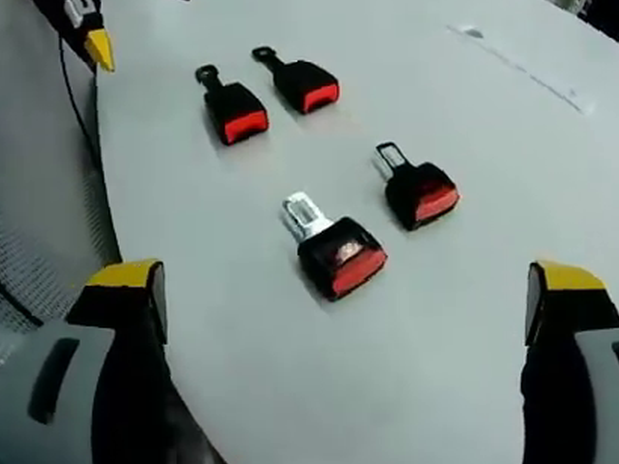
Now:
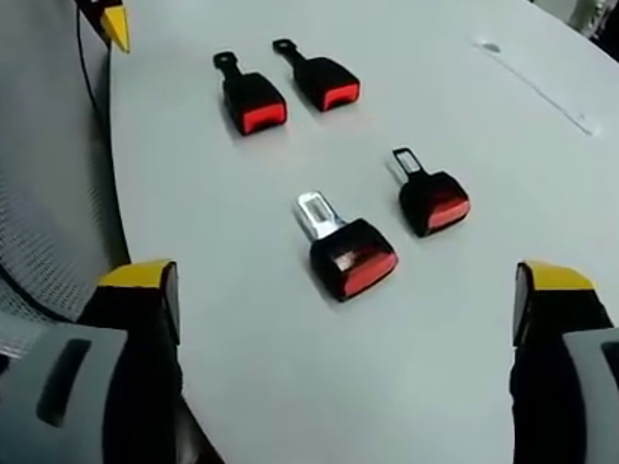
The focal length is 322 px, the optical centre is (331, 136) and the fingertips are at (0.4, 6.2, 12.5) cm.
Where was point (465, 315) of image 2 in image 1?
[461, 305]
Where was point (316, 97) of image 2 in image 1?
[296, 101]
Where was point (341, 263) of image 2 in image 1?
[330, 263]
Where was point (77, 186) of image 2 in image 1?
[71, 210]
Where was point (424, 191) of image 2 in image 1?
[411, 183]
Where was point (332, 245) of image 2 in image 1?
[319, 245]
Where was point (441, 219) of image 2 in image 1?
[429, 211]
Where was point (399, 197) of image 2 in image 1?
[385, 192]
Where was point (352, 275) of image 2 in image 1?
[341, 274]
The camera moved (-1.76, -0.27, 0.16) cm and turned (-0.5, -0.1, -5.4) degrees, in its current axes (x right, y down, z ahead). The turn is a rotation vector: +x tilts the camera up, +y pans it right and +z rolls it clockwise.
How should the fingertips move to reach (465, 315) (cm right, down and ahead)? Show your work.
Match in image 1: (461, 305)
Lens distortion: too large to triangulate
Depth ≈ 21.3 cm
Right of the camera ≈ 10.8 cm
Down from the camera ≈ 14.3 cm
From the fingertips = (right, down, depth) − fingertips = (10.8, 14.3, 21.3) − (0.4, 6.2, 12.5) = (10.4, 8.1, 8.8) cm
Between the fingers? no
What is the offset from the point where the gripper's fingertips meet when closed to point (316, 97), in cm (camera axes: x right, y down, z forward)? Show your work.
Match in image 1: (296, 101)
Lens distortion: small
Corrected for the turn = (296, 101) rotated by (0.5, 0.1, 5.4) degrees = (300, 95)
Parallax in x = 300 − 316 = -16 px
Pixels from centre = 300 − 331 = -31 px
Depth = (focal length × move right − pixels from centre × move ahead) ÷ parallax = (322 × (-1.76) − (-31) × 0.16) ÷ (-16) = (-566.72 − (-4.96)) ÷ (-16) = -561.76 ÷ (-16) = 35.1 cm
Right of the camera = (x − centre x) × depth ÷ focal length = (316 − 331) × 35.1 ÷ 322 = -1.6 cm
Down from the camera = (y − centre y) × depth ÷ focal length = (97 − 136) × 35.1 ÷ 322 = -4.3 cm
From the fingertips = (right, down, depth) − fingertips = (-1.6, -4.3, 35.1) − (0.4, 6.2, 12.5) = (-2.0, -10.5, 22.6) cm
Between the fingers? no
